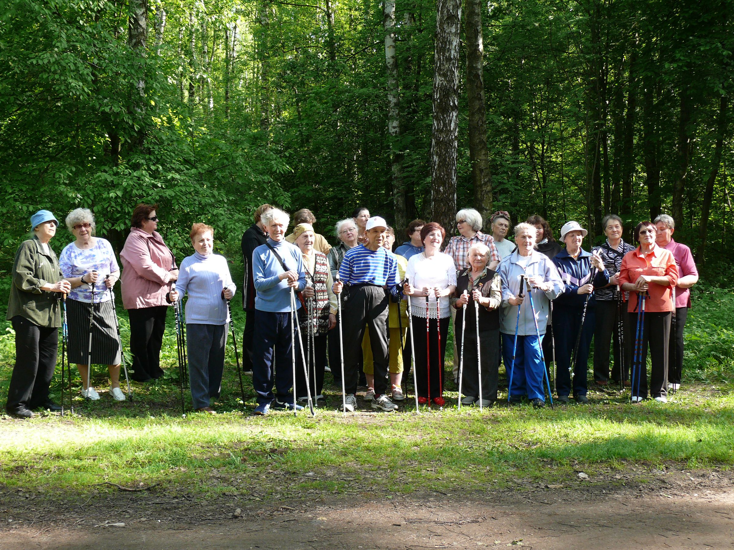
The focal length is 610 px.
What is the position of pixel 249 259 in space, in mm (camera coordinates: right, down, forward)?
(-1481, -190, 7703)

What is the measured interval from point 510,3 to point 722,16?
439cm

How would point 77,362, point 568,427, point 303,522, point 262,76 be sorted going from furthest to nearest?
1. point 262,76
2. point 77,362
3. point 568,427
4. point 303,522

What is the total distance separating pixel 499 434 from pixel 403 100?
1122cm

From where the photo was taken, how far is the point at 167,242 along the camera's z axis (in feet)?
38.6

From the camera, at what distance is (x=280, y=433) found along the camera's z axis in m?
5.70

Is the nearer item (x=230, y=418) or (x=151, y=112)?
(x=230, y=418)

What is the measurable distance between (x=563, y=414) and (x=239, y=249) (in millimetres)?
12355

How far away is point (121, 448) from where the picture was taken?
515 centimetres

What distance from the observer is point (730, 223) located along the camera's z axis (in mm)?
17469

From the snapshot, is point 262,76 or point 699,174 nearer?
point 699,174

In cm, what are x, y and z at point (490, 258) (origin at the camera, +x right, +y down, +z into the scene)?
(146, -19, 729)

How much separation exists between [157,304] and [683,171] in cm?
1212

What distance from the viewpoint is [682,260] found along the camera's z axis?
25.0 ft

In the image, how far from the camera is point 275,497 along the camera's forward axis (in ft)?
14.0

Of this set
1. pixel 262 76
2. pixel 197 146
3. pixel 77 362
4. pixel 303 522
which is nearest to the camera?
pixel 303 522

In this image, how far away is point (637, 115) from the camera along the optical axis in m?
15.5

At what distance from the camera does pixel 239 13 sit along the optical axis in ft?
69.9

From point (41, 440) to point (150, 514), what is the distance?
203cm

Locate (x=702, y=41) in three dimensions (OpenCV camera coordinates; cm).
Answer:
(633, -441, 1159)

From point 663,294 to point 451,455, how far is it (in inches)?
134

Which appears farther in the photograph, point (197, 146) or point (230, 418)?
point (197, 146)

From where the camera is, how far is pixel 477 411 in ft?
21.5
